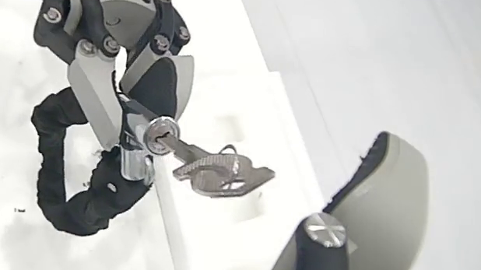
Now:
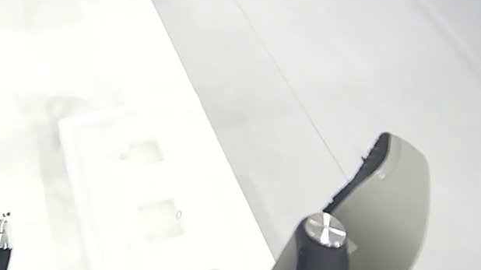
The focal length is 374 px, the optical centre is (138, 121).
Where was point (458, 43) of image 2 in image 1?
[445, 20]
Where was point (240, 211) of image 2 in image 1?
[311, 193]
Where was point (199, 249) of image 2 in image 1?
[275, 227]
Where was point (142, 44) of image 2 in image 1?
[214, 4]
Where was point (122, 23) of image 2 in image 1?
out of view
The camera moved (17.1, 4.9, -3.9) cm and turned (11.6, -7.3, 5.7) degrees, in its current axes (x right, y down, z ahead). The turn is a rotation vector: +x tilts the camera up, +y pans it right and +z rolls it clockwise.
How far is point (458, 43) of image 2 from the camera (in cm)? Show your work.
Same point in image 1: (445, 20)
Lens distortion: too large to triangulate
Depth ~ 160.1 cm
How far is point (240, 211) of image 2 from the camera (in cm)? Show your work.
Same point in image 1: (311, 193)
Lens distortion: small
Without the rotation = (311, 193) rotated by (-11.6, 7.3, -5.7) degrees = (397, 262)
Shift in x = 397 - 240 = 157 px
Pixels from centre = 397 - 138 = 259 px
Depth = (focal length * move right - pixels from centre * move ahead) / shift = (374 * 17.1 - 259 * (-3.9)) / 157 = (6395.4 - (-1010.1)) / 157 = 7405.5 / 157 = 47.2 cm
